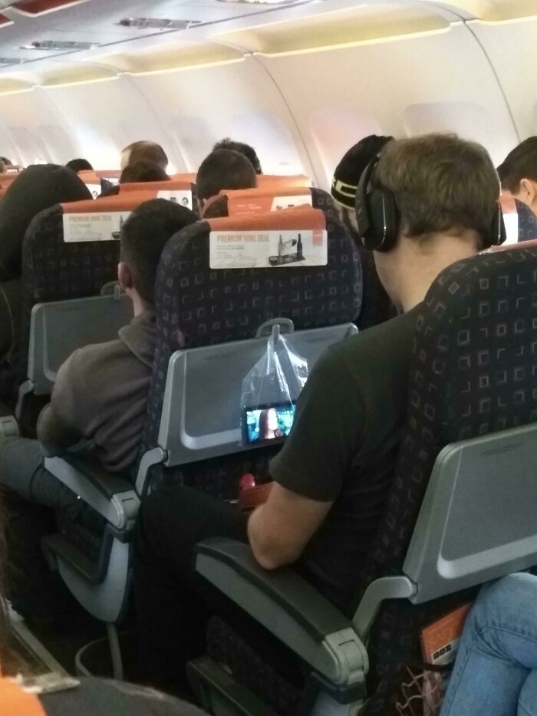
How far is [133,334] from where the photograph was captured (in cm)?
235

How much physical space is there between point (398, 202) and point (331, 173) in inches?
243

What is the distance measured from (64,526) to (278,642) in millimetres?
1020

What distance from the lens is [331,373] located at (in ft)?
5.22

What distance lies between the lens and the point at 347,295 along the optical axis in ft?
7.81

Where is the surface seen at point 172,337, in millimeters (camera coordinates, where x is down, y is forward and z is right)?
(-49, 2127, -229)

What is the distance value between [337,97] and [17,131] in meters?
8.52

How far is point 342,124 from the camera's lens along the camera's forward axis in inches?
291

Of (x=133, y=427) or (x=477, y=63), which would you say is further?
(x=477, y=63)

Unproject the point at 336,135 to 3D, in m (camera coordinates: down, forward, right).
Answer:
(-1.88, 7.58, 0.58)

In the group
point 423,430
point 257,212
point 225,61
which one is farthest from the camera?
point 225,61

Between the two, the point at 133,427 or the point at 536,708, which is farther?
the point at 133,427

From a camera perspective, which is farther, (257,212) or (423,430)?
(257,212)

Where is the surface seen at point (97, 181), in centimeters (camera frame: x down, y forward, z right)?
(-119, 605, -115)

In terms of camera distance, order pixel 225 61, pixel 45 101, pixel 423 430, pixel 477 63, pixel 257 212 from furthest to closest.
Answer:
pixel 45 101, pixel 225 61, pixel 477 63, pixel 257 212, pixel 423 430

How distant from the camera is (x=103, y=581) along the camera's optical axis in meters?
2.43

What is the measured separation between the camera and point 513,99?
17.7ft

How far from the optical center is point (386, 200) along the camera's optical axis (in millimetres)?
1738

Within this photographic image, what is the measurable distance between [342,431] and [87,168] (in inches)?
260

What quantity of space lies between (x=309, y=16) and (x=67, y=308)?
381 cm

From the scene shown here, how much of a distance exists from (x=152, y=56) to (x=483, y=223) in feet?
24.3

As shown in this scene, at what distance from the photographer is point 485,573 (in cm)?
166

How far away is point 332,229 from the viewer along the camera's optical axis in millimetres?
2316
